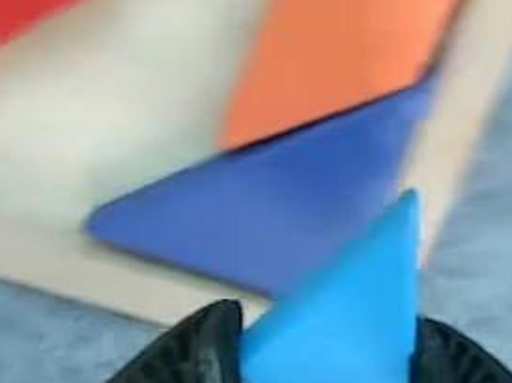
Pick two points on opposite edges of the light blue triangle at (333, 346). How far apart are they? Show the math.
Actual size ≈ 2.4 cm
Endpoints: (241, 343), (413, 350)
Size in pixels = √((413 − 241)² + (350 − 343)²) = 172 px
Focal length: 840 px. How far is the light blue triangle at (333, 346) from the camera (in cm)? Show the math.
Depth = focal length × actual size / size in pixels = 840 × 2.4 / 172 = 11.7 cm
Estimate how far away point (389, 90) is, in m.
0.133
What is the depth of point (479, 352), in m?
0.112
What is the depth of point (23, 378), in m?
0.172
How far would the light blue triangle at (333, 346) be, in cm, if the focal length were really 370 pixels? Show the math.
Depth = focal length × actual size / size in pixels = 370 × 2.4 / 172 = 5.2 cm
